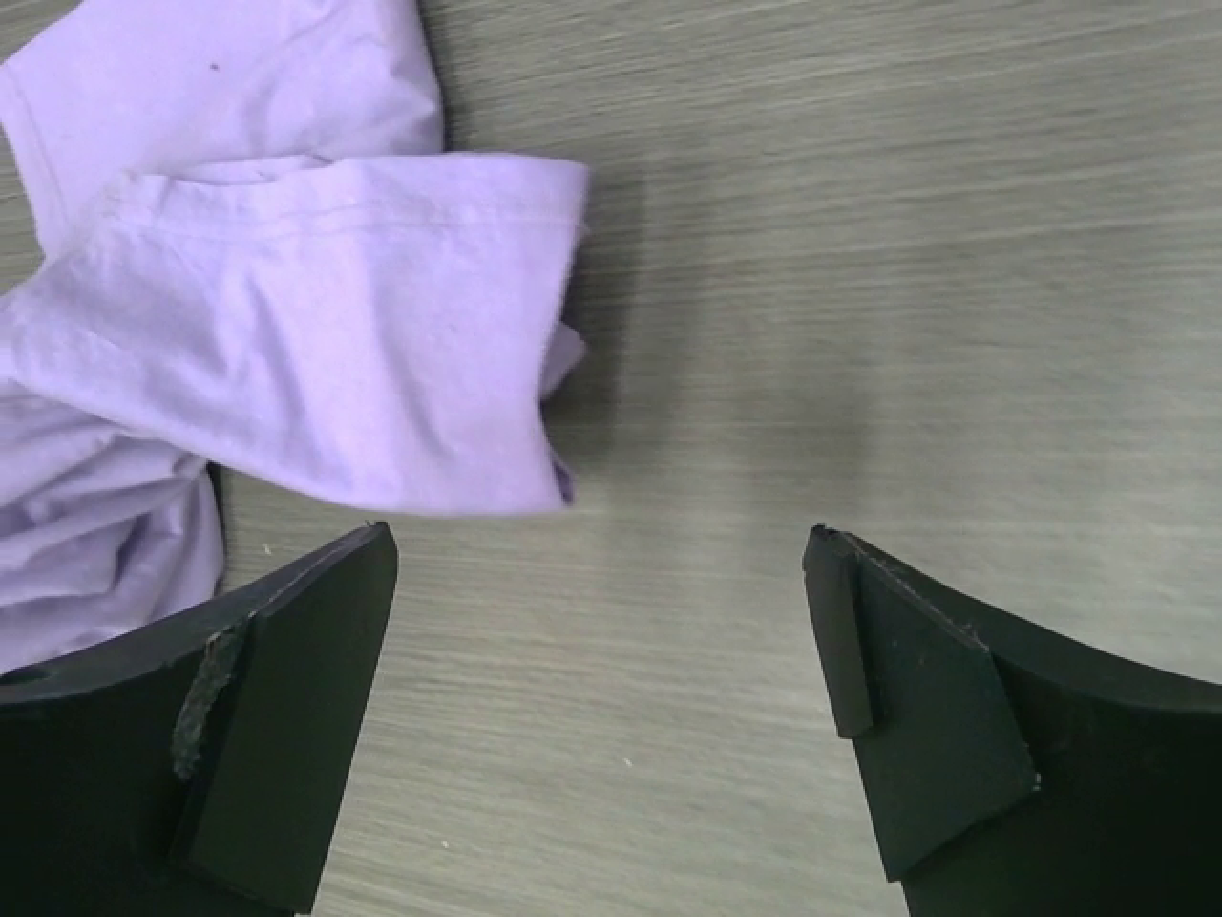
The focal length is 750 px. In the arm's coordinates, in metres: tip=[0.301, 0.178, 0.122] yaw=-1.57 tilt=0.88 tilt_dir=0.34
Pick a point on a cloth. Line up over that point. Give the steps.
Cloth: pixel (291, 295)
Going straight down, the gripper lands at: (724, 495)
Offset right in the image: about -0.121 m
Offset up in the image: about 0.063 m
Image right, in the arm's axes = (cos(yaw), sin(yaw)) = (cos(-1.57), sin(-1.57)) = (0.001, -1.000)
Image up, in the arm's axes = (-sin(yaw), cos(yaw)) = (1.000, 0.001)
Move = offset right * image right + offset up * image up = -0.121 * (0.001, -1.000) + 0.063 * (1.000, 0.001) = (0.063, 0.121) m
New position = tip + move = (0.301, 0.178) + (0.063, 0.121) = (0.364, 0.299) m
Distance to move = sqrt(0.063^2 + 0.121^2) = 0.136 m
Lined up to begin with (within 0.02 m)? 0.136 >= 0.02, so no
